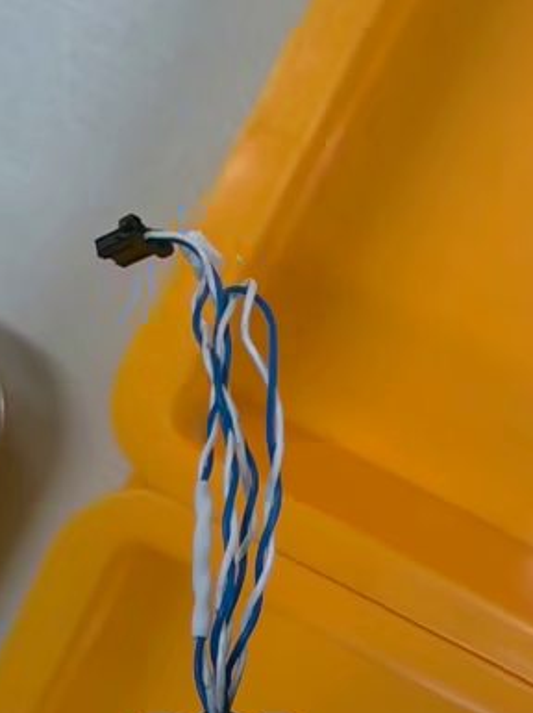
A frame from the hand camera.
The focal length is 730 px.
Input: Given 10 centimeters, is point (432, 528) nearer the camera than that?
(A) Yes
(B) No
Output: (B)
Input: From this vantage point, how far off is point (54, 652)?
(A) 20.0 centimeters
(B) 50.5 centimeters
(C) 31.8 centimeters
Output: (A)
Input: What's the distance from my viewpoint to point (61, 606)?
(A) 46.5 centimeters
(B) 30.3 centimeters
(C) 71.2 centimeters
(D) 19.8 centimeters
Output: (D)
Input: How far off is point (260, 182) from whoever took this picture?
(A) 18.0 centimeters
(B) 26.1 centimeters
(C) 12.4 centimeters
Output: (A)
